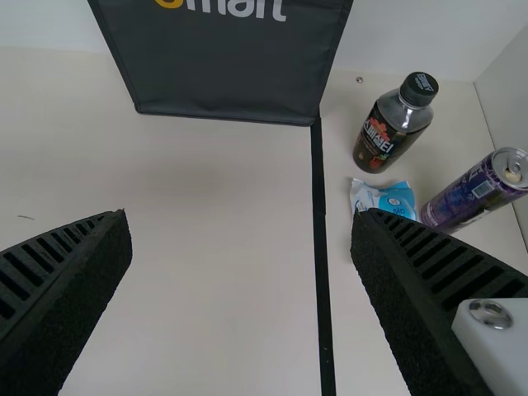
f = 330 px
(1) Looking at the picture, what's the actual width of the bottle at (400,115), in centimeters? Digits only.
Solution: 7.1
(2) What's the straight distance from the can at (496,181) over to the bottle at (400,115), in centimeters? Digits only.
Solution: 13.0
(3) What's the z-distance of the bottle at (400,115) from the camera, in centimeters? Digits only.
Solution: 40.1
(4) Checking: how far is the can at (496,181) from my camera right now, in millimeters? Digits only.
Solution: 352
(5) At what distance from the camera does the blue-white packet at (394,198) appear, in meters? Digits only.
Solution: 0.431
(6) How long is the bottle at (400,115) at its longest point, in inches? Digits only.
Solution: 6.3
